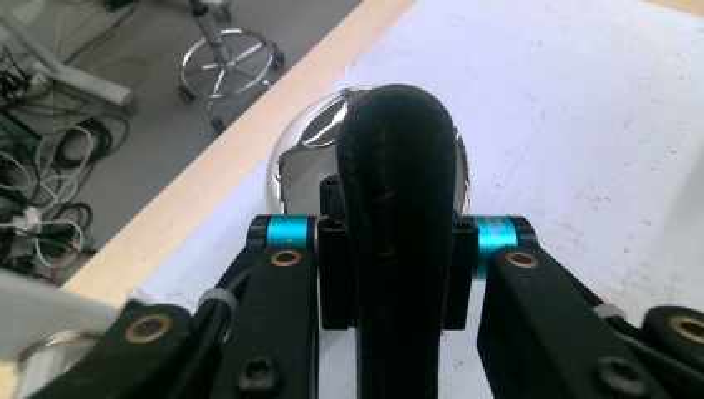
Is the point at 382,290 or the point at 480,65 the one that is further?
the point at 480,65

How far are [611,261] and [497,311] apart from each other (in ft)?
0.861

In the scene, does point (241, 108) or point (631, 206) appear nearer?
point (631, 206)

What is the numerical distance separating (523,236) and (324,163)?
0.139 metres

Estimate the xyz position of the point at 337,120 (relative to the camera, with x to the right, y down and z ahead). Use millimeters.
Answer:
(-8, -47, 213)

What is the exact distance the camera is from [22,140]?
4.061ft

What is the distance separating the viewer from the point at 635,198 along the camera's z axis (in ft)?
0.970

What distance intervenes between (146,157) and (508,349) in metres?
1.371

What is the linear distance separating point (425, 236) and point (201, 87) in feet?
4.701

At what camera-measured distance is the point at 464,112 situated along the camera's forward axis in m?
0.357

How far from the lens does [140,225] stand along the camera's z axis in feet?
1.150

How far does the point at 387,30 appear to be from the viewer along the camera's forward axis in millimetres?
428

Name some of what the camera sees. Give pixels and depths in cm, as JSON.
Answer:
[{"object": "case", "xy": [397, 225], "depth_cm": 7.3}]

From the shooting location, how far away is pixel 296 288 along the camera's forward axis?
6.8 cm

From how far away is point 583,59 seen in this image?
373 millimetres

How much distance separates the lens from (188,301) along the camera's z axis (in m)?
0.294

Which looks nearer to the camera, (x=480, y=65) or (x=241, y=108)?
(x=480, y=65)

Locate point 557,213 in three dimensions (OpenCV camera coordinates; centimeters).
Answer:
(16.9, 1.2, 29.7)
